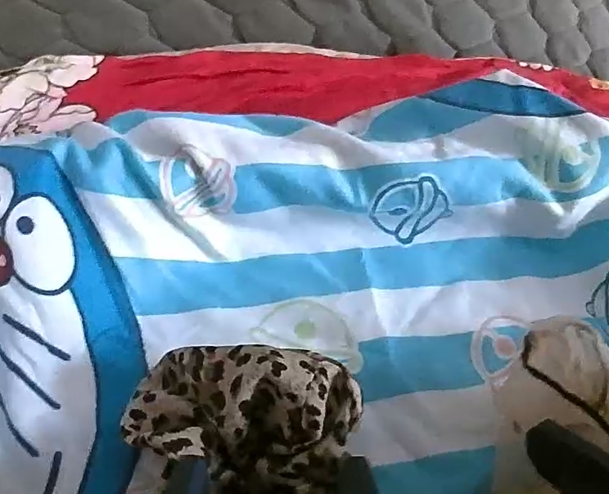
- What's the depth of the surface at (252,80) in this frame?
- about 29 cm
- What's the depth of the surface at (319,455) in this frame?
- about 12 cm
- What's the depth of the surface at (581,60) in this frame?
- about 45 cm
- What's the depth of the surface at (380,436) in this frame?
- about 16 cm
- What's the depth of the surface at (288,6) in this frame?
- about 37 cm
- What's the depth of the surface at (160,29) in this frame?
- about 36 cm
